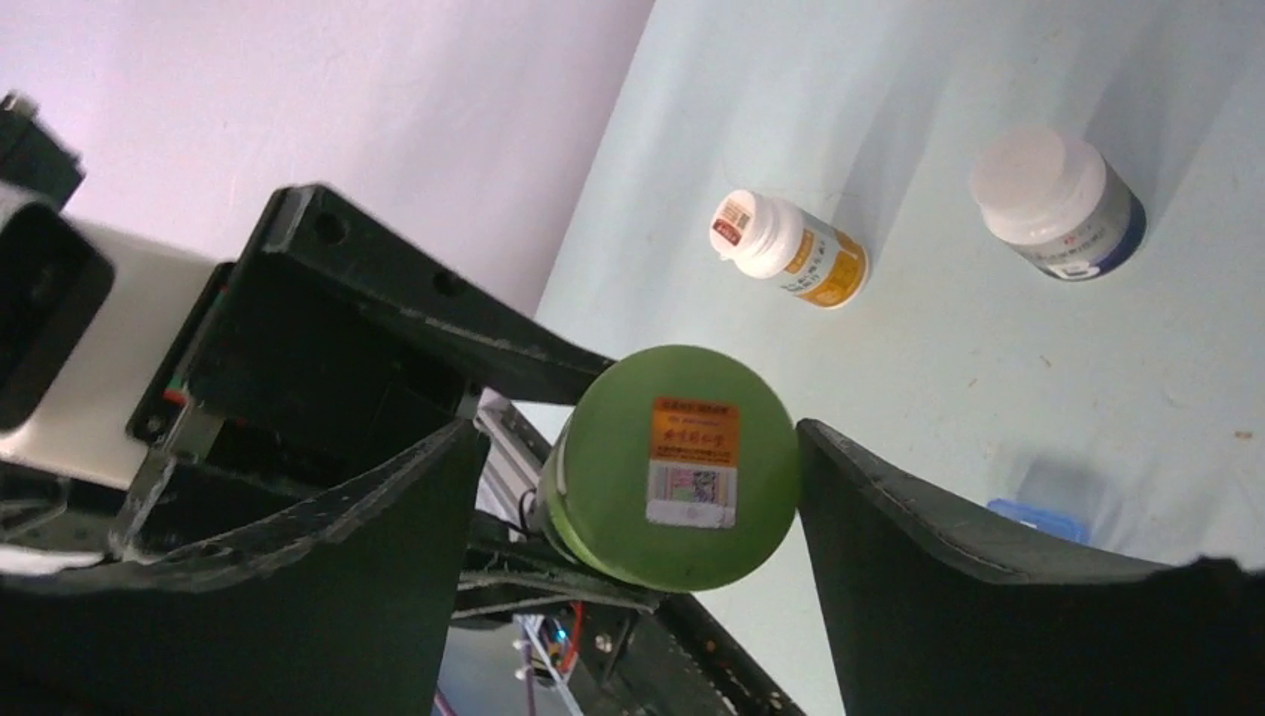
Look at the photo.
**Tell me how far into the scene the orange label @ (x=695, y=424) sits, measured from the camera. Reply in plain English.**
About 13 centimetres.

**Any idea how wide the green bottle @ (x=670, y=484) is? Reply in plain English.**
roughly 5 centimetres

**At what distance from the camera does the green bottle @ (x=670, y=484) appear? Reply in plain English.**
Roughly 12 centimetres.

